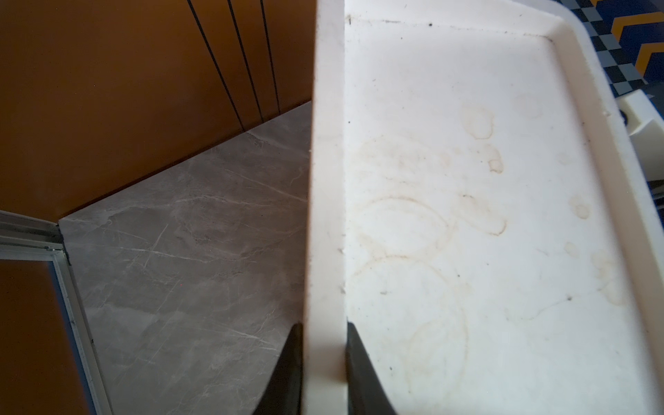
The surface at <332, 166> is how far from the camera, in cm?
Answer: 9.4 centimeters
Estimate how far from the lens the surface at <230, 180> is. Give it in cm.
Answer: 38.0 centimeters
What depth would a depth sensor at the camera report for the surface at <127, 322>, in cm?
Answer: 32.0 centimeters
